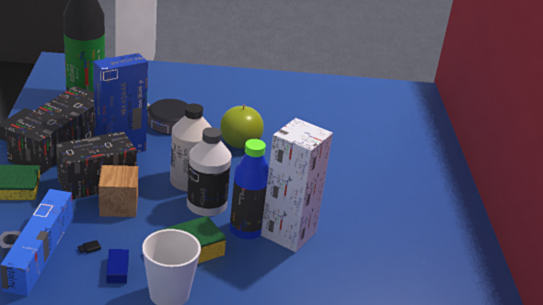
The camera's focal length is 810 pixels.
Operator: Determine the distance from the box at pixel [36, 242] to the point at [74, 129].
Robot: About 0.32 m, straight-line.
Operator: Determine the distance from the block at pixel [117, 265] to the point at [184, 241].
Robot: About 0.11 m, straight-line.
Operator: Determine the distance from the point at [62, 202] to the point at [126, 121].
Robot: About 0.23 m, straight-line.
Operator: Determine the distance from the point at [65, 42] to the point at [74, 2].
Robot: About 0.08 m, straight-line.
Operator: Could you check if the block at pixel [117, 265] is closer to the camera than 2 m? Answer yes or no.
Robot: Yes
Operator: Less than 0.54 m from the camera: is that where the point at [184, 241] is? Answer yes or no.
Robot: No
